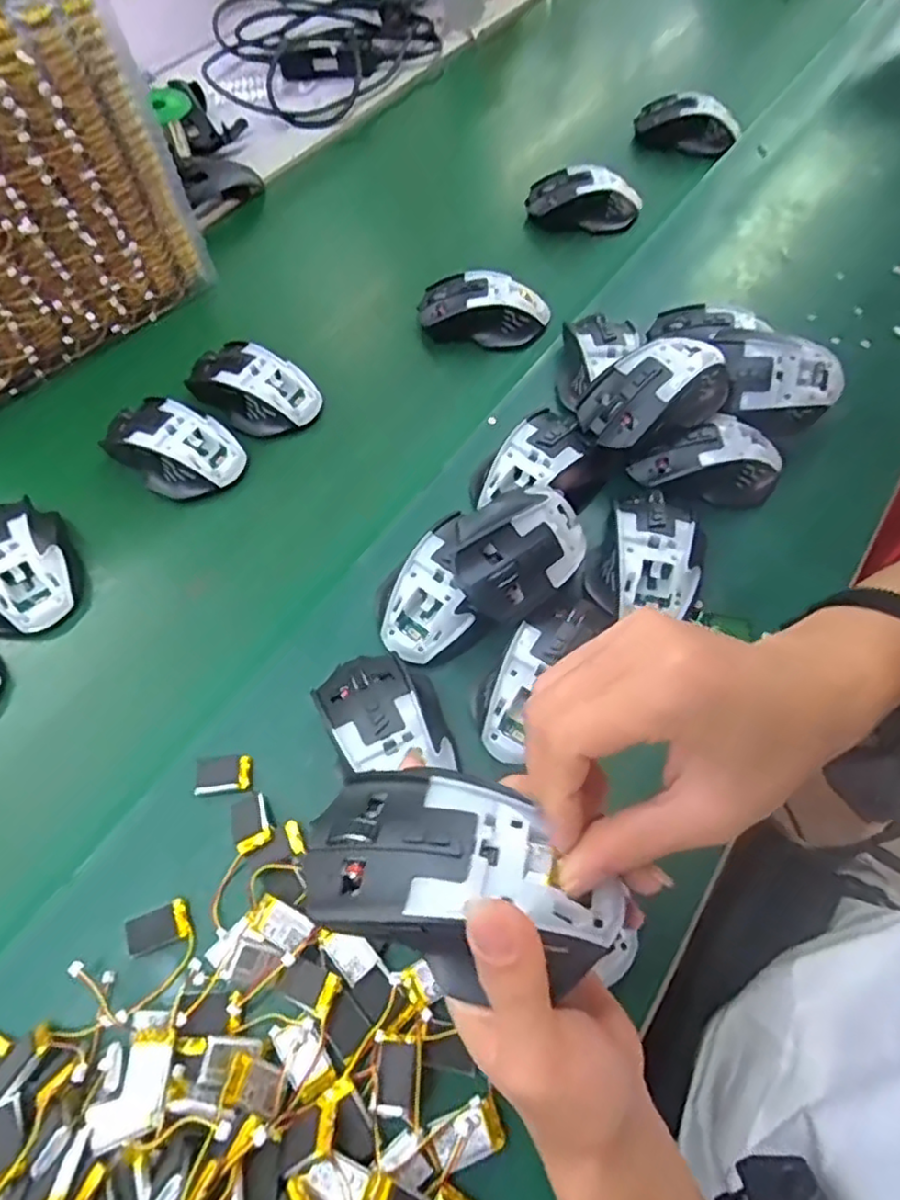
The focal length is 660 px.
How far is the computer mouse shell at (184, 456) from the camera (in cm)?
52.1
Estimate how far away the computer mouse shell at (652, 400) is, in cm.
48.3
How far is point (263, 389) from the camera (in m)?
0.535
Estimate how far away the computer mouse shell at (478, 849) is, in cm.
23.4
